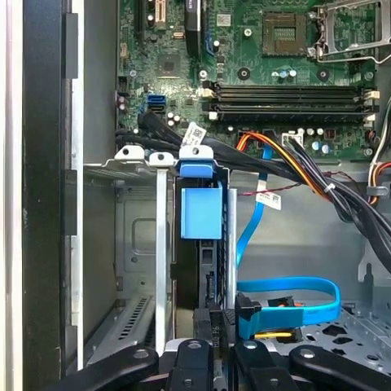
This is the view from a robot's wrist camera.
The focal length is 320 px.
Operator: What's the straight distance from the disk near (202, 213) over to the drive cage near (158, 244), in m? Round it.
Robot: The disk near (202, 213) and the drive cage near (158, 244) sit about 0.03 metres from each other.
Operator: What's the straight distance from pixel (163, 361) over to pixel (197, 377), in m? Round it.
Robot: Pixel (163, 361) and pixel (197, 377) sit about 0.02 metres from each other.
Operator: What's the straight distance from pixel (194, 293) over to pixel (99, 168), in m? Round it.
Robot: Pixel (194, 293) and pixel (99, 168) sit about 0.09 metres from each other.
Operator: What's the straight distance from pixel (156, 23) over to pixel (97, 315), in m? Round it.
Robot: Pixel (156, 23) and pixel (97, 315) sit about 0.26 metres from each other.
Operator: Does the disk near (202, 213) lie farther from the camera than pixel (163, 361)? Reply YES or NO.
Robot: YES
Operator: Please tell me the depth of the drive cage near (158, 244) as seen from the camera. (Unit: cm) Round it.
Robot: The depth of the drive cage near (158, 244) is 17 centimetres.
